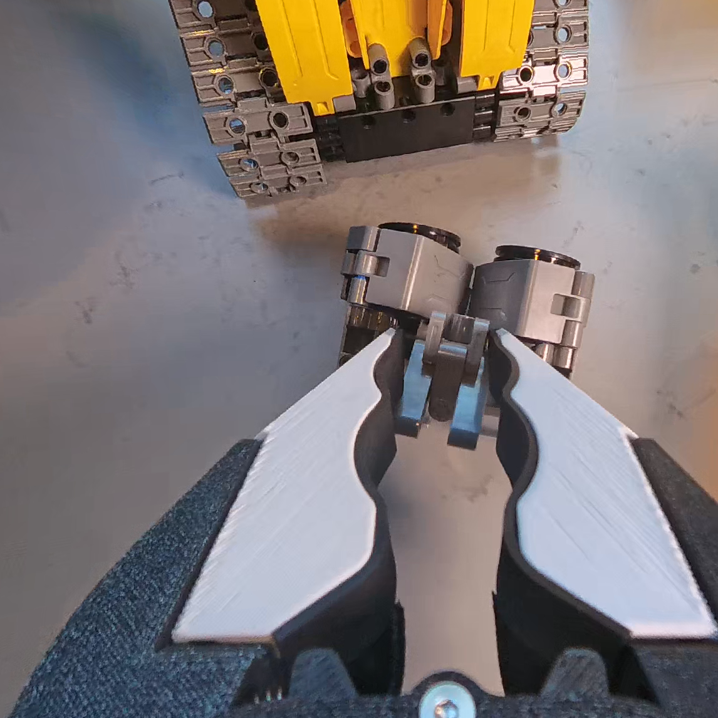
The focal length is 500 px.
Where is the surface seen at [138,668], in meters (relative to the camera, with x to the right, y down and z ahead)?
(-0.024, 0.037, 0.063)

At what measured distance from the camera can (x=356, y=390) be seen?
109 millimetres

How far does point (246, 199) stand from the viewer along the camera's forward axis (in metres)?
0.244

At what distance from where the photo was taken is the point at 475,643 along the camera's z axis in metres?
0.157

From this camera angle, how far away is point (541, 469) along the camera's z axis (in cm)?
8.1

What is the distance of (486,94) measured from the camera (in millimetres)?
204

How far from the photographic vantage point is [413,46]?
18.9 cm

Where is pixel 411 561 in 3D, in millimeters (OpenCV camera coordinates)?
(21, 71, 171)

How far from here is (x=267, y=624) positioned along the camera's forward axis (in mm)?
65

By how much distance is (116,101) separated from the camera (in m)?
0.277

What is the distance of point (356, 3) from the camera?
0.174 metres
